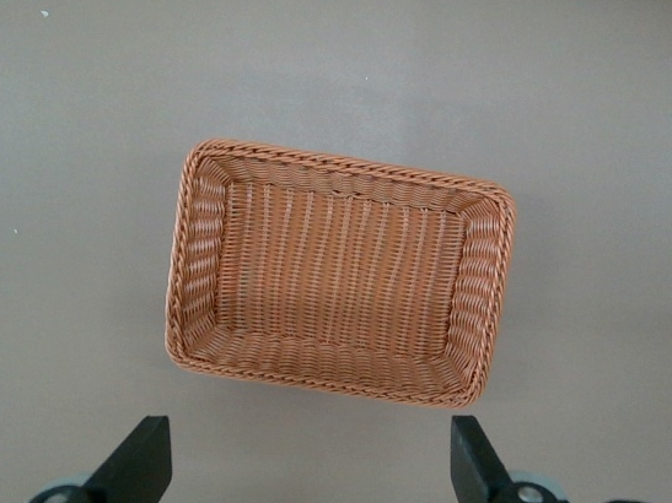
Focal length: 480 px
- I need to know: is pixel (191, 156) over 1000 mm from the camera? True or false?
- False
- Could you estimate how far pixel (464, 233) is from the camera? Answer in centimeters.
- I'd estimate 55.9 cm.
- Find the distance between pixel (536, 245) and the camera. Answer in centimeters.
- 56.0 cm, roughly.
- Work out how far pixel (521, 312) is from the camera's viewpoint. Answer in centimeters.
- That's 57.0 cm.
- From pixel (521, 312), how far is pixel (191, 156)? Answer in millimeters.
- roughly 414 mm
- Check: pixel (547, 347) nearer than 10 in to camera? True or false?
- False
